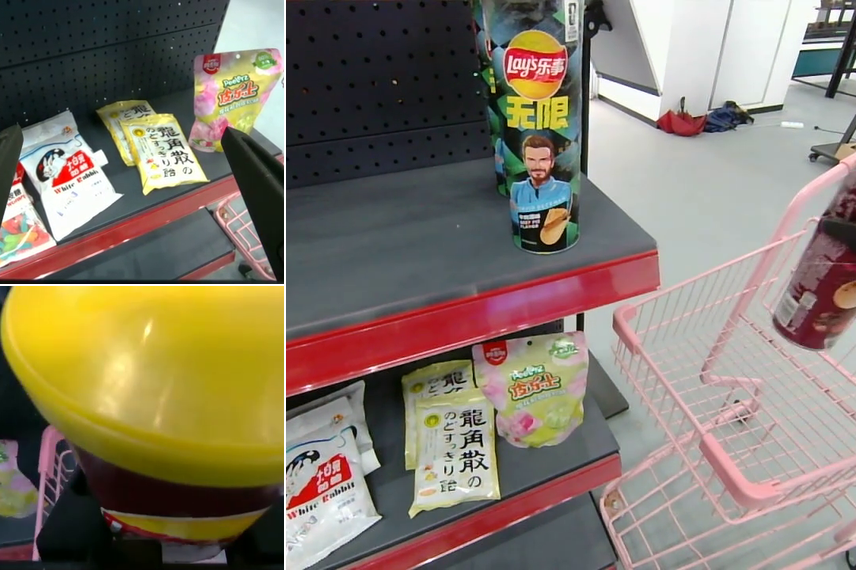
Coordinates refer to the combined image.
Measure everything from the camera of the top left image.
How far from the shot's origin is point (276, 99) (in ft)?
5.563

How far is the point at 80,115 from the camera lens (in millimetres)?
617

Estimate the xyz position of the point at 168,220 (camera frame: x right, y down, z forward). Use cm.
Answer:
(4.8, 14.8, 50.0)

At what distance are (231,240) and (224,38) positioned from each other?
1.968 metres

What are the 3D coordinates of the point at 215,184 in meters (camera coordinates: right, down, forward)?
(0.141, 0.083, 0.531)

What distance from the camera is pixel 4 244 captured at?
1.235 feet

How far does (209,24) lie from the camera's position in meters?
0.642

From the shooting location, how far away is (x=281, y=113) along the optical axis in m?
1.608

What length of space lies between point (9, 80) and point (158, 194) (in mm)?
358

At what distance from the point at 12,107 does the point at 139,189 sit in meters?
0.309

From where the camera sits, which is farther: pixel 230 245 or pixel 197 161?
pixel 230 245

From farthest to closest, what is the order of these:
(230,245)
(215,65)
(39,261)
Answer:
1. (230,245)
2. (215,65)
3. (39,261)

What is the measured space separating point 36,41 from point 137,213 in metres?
0.364

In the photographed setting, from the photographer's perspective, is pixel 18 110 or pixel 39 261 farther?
pixel 18 110

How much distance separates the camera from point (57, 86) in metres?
0.538

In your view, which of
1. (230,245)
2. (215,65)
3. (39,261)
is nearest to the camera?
(39,261)

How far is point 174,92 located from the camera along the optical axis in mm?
720

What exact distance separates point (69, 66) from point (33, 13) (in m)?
0.122

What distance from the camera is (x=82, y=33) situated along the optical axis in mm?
498

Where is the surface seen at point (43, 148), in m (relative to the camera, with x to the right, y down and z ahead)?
(-0.187, 0.013, 0.471)

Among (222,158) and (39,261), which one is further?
(222,158)

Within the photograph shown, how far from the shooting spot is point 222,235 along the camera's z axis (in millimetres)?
878

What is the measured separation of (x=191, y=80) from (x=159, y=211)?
39.3cm
